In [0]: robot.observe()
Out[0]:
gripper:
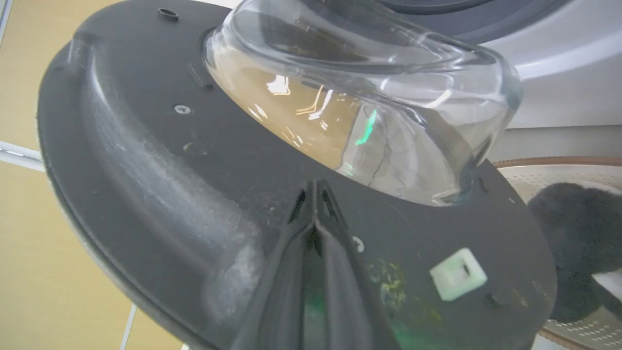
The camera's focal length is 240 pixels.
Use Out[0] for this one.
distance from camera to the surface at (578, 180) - 319 mm
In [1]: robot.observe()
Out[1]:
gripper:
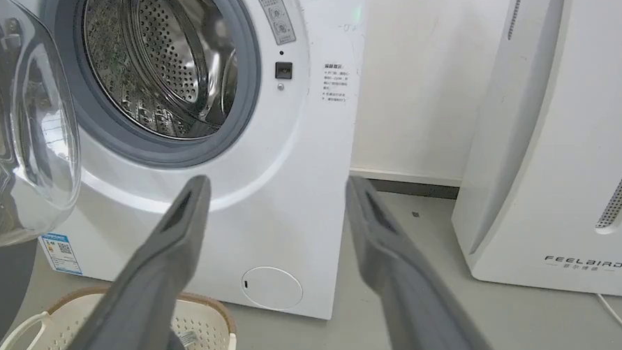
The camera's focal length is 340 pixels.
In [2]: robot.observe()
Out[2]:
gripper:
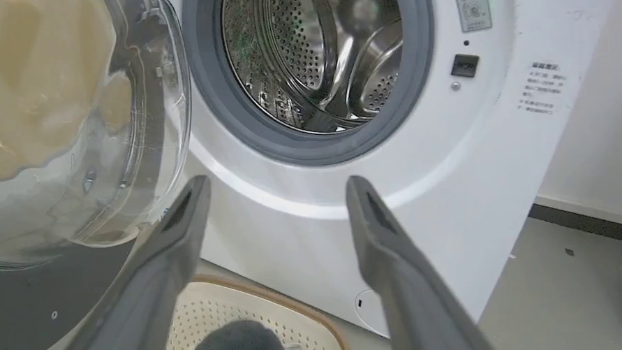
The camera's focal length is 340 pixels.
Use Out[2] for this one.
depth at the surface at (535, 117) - 344 mm
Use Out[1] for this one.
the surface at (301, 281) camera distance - 605 mm
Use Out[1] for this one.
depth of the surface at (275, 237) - 560 mm
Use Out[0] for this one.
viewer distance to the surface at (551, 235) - 330 mm
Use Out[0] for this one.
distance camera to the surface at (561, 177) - 333 mm
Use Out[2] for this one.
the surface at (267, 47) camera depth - 816 mm
